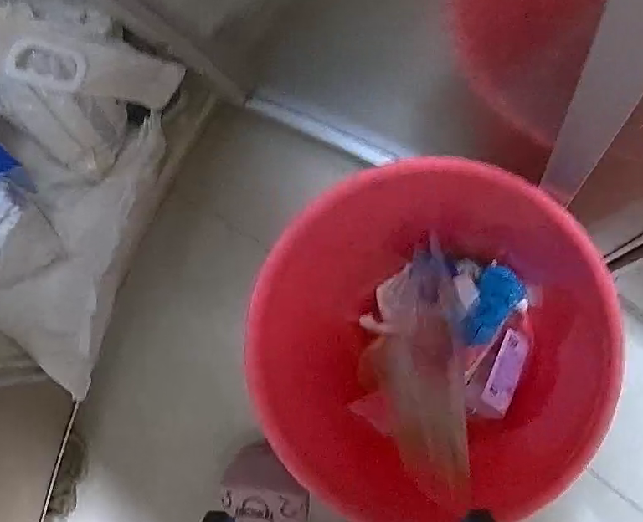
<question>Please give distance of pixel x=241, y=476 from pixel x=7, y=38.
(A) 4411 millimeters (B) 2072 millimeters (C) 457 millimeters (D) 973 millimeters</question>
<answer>C</answer>
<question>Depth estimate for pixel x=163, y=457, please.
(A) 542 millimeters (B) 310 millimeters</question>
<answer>A</answer>
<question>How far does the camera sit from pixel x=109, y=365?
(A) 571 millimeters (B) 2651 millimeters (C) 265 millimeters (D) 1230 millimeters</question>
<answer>A</answer>
